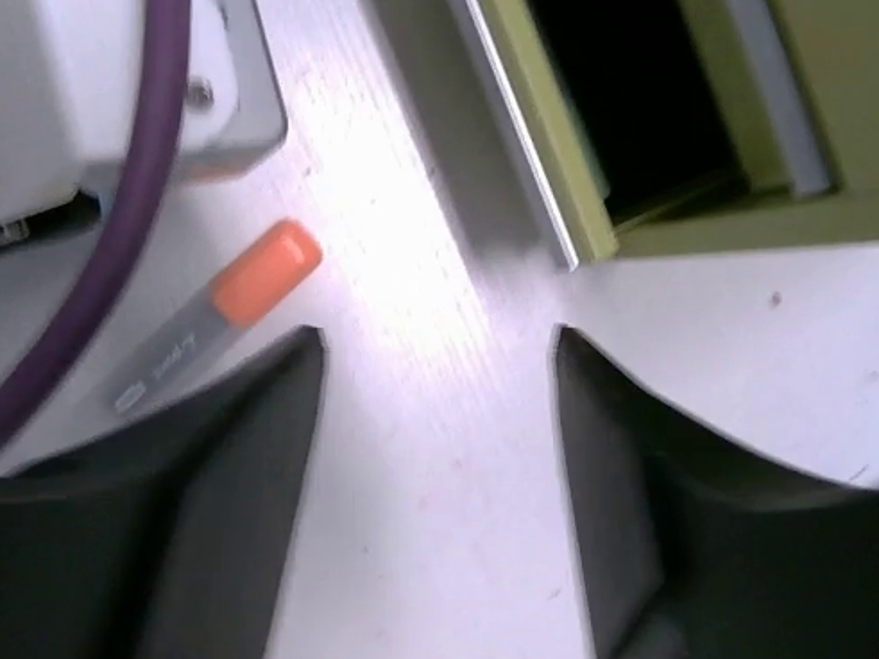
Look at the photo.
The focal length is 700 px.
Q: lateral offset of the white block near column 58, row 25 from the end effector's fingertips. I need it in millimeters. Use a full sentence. The arm's lateral step to align the jaws with the white block near column 58, row 25 is 65 mm left.
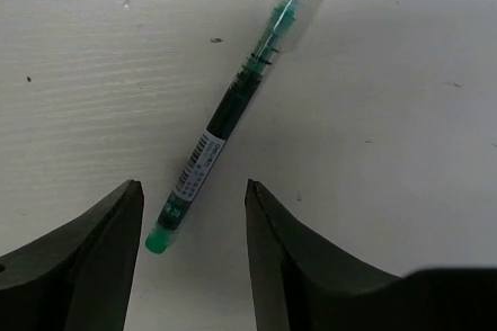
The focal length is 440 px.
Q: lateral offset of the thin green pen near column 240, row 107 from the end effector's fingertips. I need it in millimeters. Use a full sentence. The arm's lateral step to align the jaws with the thin green pen near column 240, row 107 is 17 mm right.
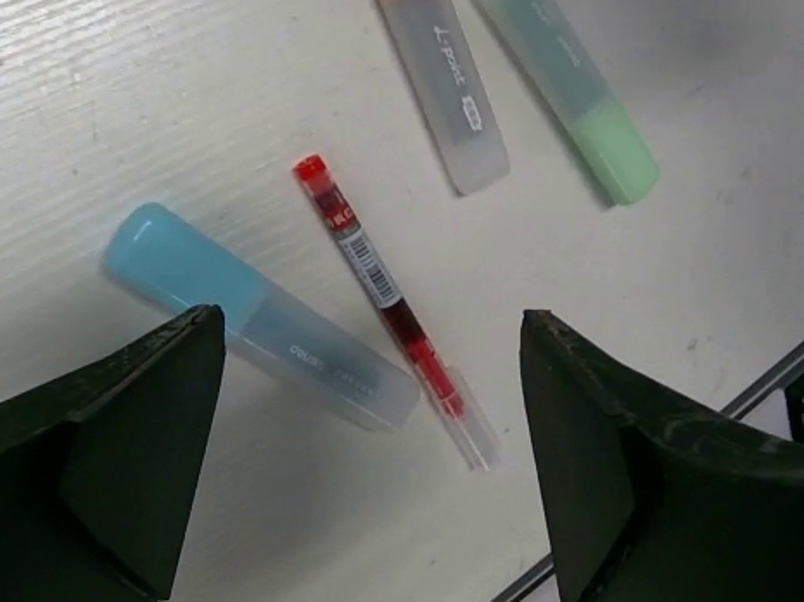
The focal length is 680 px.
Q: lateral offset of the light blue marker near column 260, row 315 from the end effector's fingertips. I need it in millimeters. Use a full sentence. The arm's lateral step to align the jaws with the light blue marker near column 260, row 315 is 36 mm left.
